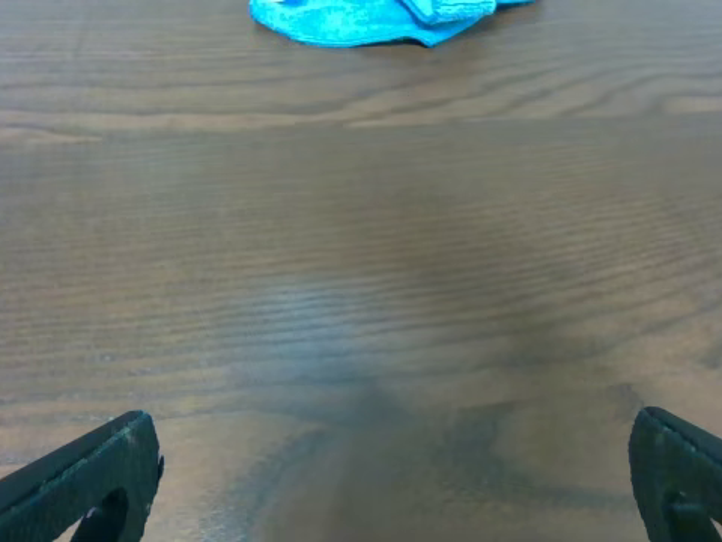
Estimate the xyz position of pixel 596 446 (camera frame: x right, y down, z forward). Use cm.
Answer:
(9.7, 7.2, 19.5)

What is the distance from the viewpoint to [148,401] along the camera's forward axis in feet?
0.654

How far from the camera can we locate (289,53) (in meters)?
0.336

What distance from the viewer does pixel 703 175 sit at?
0.946 feet

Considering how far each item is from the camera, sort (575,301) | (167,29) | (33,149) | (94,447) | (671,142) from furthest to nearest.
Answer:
(167,29) > (671,142) > (33,149) > (575,301) > (94,447)

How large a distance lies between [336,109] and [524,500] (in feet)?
0.781

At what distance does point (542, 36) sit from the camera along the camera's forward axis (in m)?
0.365

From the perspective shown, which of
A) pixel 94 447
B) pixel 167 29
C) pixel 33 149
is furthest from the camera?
pixel 167 29

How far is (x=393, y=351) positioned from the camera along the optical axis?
0.707ft

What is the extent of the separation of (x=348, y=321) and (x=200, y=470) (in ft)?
0.274

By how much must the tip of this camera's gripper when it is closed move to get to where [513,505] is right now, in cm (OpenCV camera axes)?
(5.3, 5.4, 8.7)

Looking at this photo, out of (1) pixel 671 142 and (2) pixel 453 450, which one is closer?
(2) pixel 453 450

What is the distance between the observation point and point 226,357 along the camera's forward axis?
211mm

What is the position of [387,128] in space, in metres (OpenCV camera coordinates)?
(0.017, -0.087, 0.298)

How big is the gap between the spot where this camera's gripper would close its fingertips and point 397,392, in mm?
112

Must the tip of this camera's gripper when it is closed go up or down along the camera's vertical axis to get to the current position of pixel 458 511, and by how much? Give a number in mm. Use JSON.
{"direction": "down", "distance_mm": 55}

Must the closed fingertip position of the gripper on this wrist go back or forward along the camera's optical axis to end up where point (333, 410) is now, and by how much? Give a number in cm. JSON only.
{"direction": "forward", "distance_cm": 10.5}

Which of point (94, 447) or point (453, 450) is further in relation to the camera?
point (453, 450)

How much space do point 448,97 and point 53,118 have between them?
239 mm

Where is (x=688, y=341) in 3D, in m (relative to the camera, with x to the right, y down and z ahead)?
(0.157, 0.034, 0.224)

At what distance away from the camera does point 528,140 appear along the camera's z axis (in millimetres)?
298

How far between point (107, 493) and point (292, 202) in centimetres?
19.3

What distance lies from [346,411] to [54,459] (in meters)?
0.135

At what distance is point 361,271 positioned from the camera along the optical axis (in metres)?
0.238

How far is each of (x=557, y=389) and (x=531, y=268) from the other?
63 mm

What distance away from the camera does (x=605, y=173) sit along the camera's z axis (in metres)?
0.285
